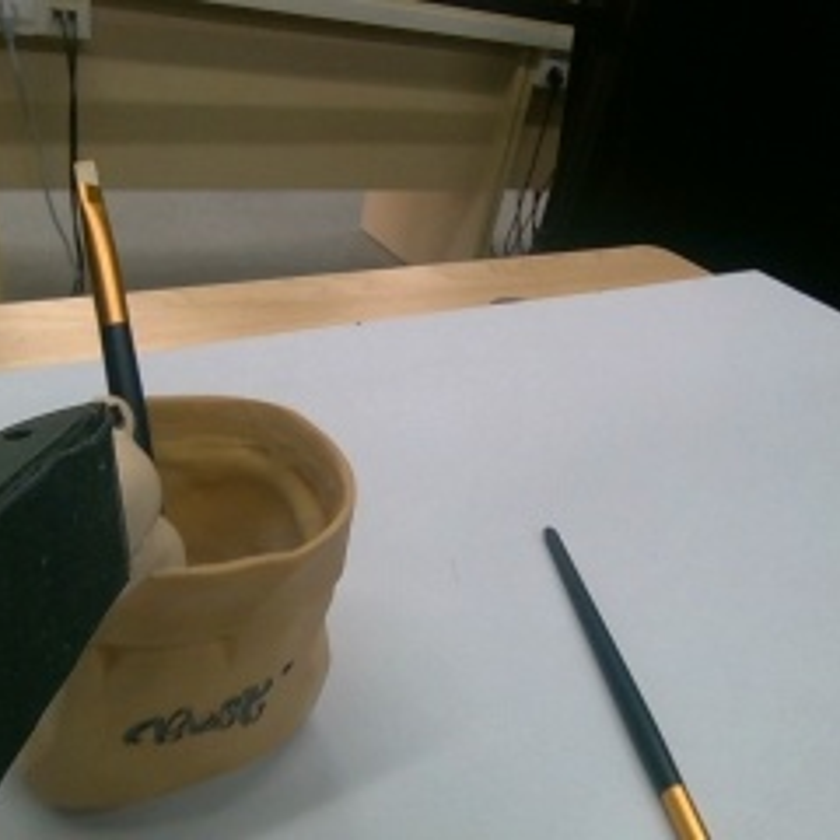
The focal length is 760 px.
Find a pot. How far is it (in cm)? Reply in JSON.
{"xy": [204, 645], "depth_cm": 16.1}
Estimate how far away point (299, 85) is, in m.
1.539
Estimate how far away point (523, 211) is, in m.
1.921
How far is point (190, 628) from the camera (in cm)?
15.6
